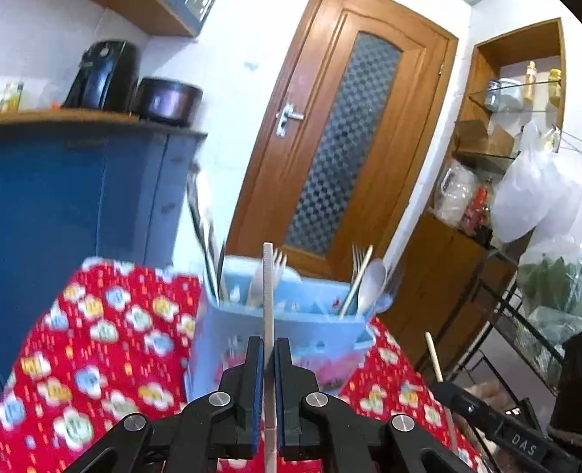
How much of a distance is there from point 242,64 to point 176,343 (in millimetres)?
1379

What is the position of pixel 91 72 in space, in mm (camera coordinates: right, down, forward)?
(-629, -574, 608)

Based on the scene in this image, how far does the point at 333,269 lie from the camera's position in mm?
1542

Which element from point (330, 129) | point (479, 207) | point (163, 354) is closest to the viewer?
point (163, 354)

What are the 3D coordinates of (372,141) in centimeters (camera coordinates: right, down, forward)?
(42.6, -50.6, 134.2)

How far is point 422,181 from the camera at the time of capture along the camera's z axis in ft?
4.566

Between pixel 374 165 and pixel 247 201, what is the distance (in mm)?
686

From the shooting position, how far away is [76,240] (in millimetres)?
558

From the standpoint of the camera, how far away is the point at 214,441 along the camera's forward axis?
0.182 ft

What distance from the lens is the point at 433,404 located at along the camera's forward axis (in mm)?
328

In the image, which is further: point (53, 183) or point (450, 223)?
point (450, 223)

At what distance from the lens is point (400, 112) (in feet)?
4.222

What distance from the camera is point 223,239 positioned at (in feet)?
4.926

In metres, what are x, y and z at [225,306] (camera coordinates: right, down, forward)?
(-0.048, 0.051, 0.193)

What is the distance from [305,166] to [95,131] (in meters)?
1.016

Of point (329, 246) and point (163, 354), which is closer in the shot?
point (163, 354)

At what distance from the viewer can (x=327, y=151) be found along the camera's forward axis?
1355 millimetres

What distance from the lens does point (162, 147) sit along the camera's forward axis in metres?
0.930

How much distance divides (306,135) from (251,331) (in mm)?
1264

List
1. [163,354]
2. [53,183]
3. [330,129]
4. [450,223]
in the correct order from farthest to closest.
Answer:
1. [330,129]
2. [450,223]
3. [53,183]
4. [163,354]

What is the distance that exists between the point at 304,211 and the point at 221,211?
1.445ft

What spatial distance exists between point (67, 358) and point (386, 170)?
1479 millimetres
